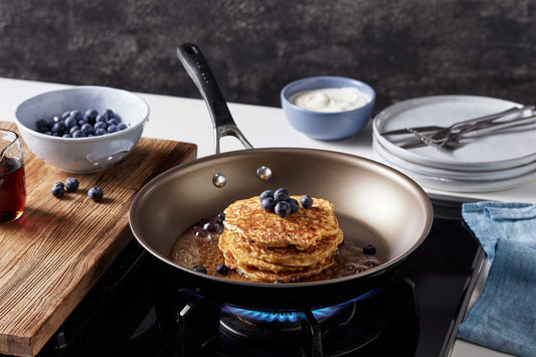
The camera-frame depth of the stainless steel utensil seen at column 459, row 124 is 114 cm.
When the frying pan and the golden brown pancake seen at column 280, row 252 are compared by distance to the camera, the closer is the golden brown pancake.
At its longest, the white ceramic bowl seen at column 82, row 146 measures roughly 13 cm.
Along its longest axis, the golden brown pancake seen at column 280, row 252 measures 10 cm.
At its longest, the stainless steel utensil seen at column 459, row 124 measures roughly 18 cm.
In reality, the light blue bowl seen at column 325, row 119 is 11 cm wide.
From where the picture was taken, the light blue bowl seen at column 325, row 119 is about 114 cm away.
